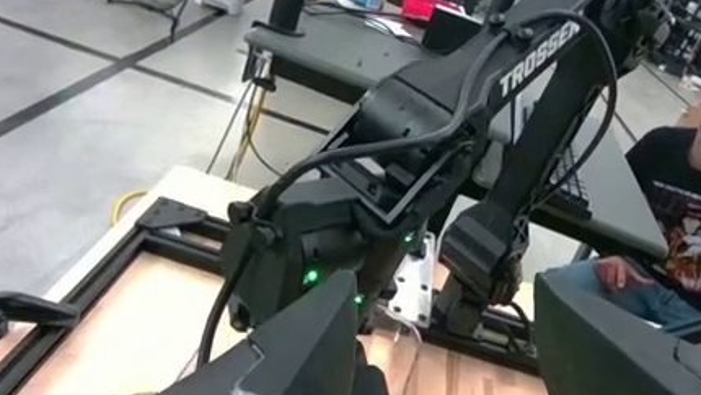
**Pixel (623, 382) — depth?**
68 mm.

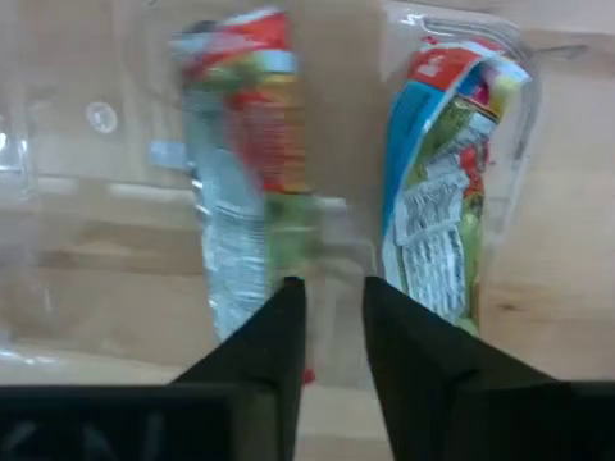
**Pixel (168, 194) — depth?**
150 mm.

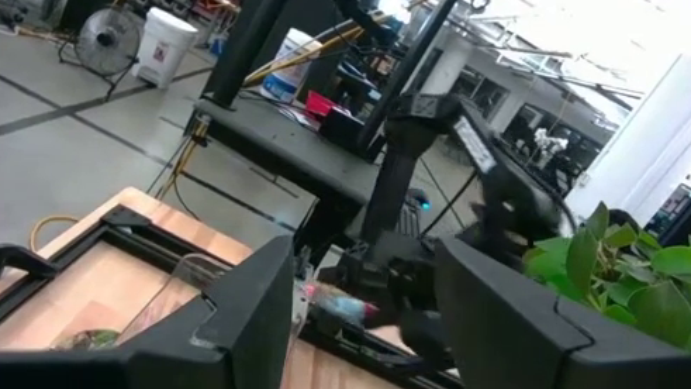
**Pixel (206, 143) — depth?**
1058 mm.

